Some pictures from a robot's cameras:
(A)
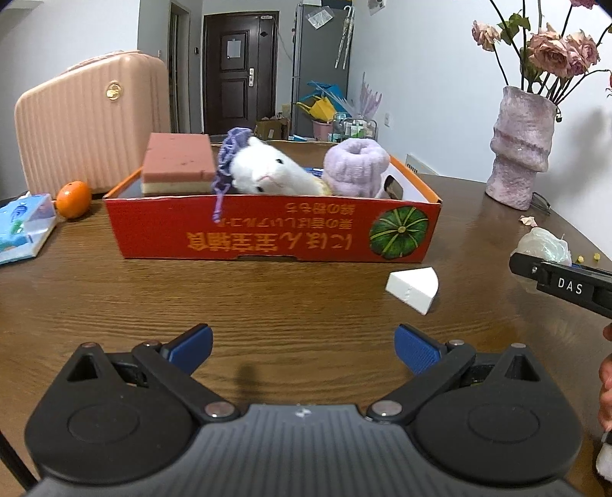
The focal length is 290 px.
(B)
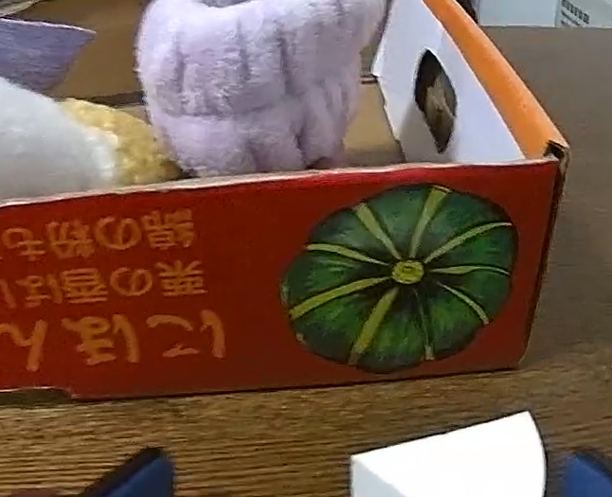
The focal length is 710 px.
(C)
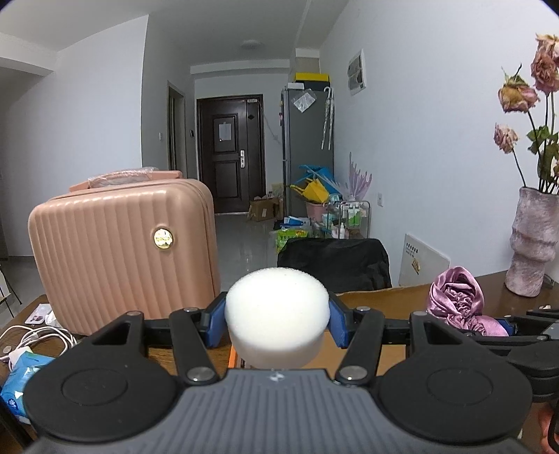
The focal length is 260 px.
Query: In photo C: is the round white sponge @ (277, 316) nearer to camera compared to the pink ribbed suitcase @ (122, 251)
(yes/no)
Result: yes
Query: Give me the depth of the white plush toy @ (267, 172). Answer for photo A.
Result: 0.210 m
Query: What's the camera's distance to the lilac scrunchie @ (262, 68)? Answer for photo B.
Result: 0.174 m
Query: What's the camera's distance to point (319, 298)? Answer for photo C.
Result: 0.130 m
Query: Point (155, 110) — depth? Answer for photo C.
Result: 2.430 m
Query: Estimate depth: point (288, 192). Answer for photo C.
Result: 2.881 m
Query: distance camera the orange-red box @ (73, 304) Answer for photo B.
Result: 0.171 m
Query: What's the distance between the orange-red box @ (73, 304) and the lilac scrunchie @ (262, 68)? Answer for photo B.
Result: 0.075 m
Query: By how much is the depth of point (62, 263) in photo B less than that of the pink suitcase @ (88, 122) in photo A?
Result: 0.152 m
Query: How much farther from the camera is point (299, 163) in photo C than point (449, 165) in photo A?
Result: 1.762 m
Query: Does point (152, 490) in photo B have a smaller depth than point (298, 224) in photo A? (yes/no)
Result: yes
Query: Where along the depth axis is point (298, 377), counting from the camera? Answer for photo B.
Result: 0.192 m
